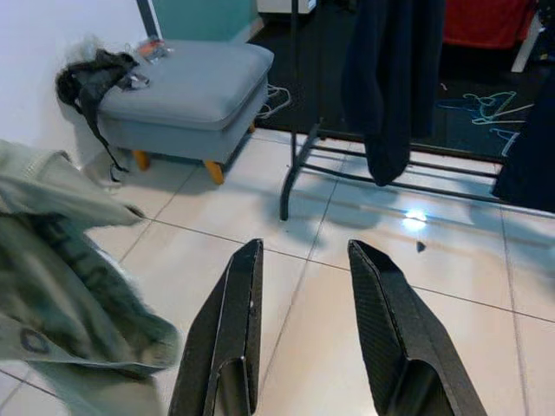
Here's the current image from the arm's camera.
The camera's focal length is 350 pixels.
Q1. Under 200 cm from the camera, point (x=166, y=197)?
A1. yes

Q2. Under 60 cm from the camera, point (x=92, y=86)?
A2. no

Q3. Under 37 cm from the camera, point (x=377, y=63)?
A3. no

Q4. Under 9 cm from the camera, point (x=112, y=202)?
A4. no

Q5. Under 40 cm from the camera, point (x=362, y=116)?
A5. no

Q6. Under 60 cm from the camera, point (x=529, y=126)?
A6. no

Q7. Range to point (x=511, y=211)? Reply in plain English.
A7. In this image, the depth of point (x=511, y=211) is roughly 106.3 cm.

